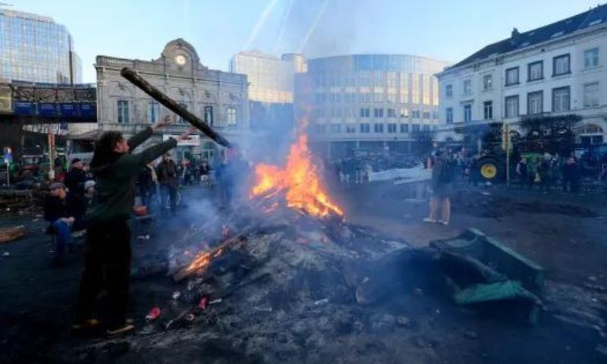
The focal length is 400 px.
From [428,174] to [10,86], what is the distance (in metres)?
35.3

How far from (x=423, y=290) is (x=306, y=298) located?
4.81 feet

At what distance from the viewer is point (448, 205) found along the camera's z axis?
1074 centimetres

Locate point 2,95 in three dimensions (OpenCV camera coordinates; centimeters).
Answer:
(-2526, -723, 3400)

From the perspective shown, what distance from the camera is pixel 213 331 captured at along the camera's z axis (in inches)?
169

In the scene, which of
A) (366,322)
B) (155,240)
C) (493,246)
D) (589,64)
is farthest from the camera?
(589,64)

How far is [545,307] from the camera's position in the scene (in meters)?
4.73

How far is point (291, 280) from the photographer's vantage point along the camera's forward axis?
5516mm

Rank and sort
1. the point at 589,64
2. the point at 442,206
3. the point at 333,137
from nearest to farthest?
the point at 442,206 → the point at 333,137 → the point at 589,64

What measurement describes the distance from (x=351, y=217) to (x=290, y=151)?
108 inches

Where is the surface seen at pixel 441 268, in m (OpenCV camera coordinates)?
(1.67, 1.04, 4.91)

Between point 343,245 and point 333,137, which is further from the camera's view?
point 333,137

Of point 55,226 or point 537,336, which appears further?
point 55,226

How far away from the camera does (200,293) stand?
213 inches

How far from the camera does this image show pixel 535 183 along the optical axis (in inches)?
818

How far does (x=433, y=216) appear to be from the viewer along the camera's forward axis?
439 inches

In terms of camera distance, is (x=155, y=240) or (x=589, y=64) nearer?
(x=155, y=240)

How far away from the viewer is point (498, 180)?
22.7 metres

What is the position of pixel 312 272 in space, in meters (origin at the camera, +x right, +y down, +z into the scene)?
(0.13, 1.27, 5.66)

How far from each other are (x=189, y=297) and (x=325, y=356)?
91.4 inches

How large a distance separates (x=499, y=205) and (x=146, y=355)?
1332 cm

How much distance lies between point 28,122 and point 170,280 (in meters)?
35.9

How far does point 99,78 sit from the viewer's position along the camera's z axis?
121 feet
